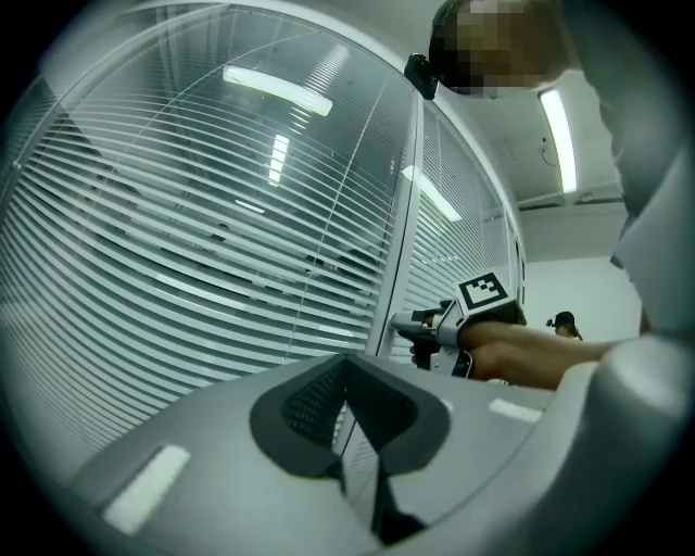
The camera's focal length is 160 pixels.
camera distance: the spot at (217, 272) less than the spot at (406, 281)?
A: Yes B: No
A: Yes
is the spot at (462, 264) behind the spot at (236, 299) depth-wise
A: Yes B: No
A: Yes
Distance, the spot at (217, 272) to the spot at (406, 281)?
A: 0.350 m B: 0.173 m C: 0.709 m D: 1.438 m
A: 0.350 m
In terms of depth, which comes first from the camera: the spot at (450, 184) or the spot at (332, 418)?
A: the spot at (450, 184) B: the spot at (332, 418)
B: the spot at (332, 418)
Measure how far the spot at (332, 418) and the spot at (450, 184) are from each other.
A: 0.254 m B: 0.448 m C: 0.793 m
C: 0.793 m
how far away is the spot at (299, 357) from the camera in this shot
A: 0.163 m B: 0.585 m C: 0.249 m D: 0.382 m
C: 0.249 m
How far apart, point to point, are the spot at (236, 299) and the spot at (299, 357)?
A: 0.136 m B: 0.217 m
A: 0.136 m
